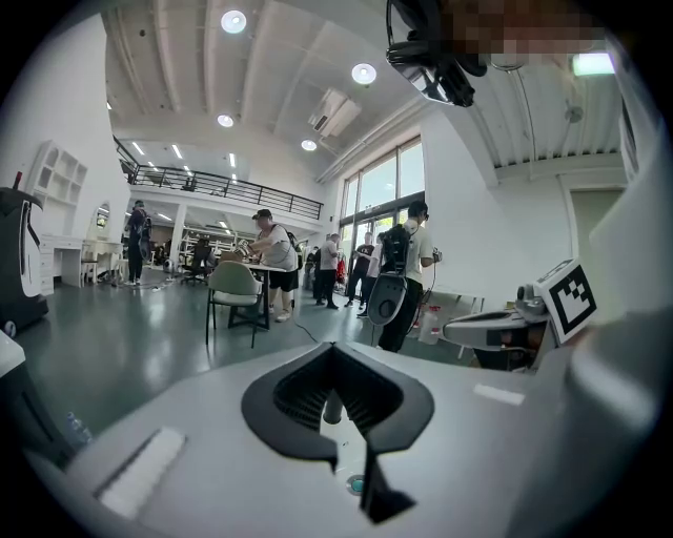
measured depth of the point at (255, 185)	5.5m.
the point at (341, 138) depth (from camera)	5.1m.
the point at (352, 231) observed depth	5.2m.
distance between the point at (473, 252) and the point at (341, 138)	6.0m.
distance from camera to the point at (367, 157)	4.7m.
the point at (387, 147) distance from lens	4.1m.
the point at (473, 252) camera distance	2.0m.
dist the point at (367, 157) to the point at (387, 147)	0.8m.
